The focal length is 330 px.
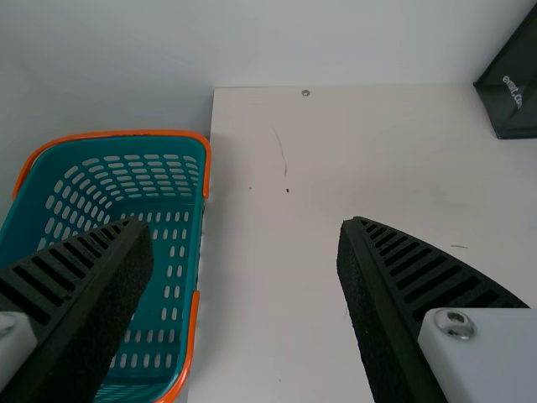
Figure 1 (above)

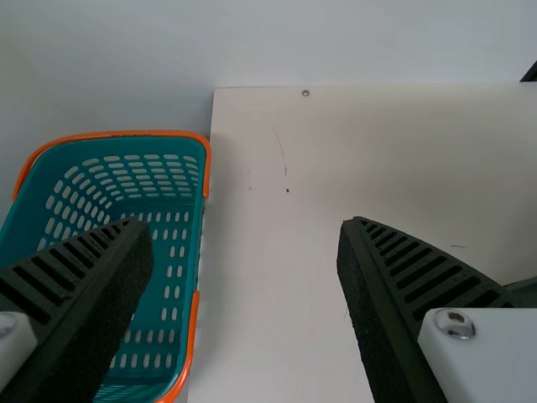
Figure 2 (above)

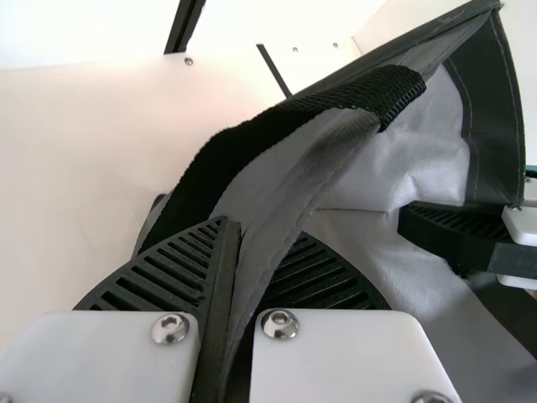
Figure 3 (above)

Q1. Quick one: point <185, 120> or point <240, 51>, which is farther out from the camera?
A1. Point <240, 51>

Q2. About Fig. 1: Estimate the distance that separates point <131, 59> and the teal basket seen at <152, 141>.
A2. 0.171 metres

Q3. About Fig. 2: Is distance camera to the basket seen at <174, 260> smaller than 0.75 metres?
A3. Yes

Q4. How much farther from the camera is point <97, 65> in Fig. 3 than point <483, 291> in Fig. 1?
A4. 0.375 metres

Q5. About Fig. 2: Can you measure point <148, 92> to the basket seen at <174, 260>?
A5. 0.316 metres

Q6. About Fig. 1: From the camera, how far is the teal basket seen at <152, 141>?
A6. 0.492 metres

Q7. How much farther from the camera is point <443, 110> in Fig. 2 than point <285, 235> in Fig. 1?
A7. 0.102 metres

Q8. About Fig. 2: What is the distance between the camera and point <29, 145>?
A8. 0.579 metres

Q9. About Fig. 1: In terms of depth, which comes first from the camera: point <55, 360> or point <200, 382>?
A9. Point <55, 360>

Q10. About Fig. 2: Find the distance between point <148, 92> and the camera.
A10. 0.610 metres

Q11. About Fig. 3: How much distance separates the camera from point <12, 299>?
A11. 0.328 metres

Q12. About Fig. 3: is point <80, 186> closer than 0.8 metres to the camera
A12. Yes

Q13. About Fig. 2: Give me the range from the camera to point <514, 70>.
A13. 0.578 metres

